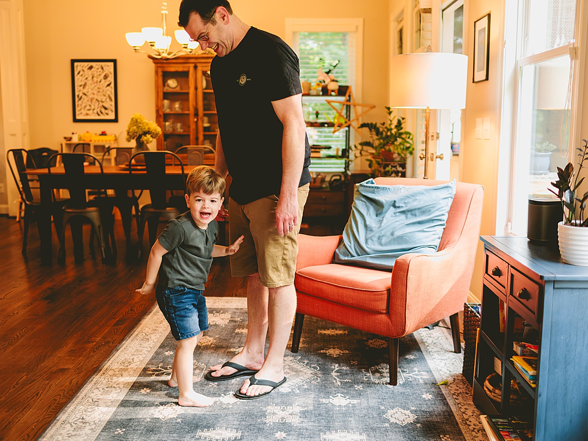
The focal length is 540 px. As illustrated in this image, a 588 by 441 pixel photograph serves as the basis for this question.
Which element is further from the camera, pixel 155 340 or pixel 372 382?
pixel 155 340

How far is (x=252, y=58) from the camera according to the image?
200 centimetres

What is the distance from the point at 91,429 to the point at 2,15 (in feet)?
20.0

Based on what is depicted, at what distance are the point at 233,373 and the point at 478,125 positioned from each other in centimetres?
192

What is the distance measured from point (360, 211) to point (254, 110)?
960 mm

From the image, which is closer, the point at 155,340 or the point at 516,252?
the point at 516,252

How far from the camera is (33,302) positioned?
11.1 ft

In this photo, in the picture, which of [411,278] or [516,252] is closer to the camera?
[516,252]

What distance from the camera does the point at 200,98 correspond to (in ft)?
21.6

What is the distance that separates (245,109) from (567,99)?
1.24 meters

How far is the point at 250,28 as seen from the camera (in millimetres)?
2081

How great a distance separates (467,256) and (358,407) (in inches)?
35.4

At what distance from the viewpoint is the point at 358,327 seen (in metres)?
2.36

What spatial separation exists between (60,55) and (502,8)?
580 cm

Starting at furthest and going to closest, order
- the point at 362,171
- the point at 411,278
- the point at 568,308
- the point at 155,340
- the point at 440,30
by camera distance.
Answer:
the point at 362,171 > the point at 440,30 > the point at 155,340 > the point at 411,278 > the point at 568,308

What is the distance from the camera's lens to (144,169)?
477cm

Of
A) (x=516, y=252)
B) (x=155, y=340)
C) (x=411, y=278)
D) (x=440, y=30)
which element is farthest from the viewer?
(x=440, y=30)

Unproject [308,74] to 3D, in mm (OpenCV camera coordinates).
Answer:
(172, -1800, 6654)

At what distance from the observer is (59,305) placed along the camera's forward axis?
3348 millimetres

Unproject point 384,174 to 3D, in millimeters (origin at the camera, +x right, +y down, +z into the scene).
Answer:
(891, -449, 5317)

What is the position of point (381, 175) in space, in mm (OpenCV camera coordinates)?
(872, -447, 5395)

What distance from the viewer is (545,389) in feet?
5.04

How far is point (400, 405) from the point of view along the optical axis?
211 cm
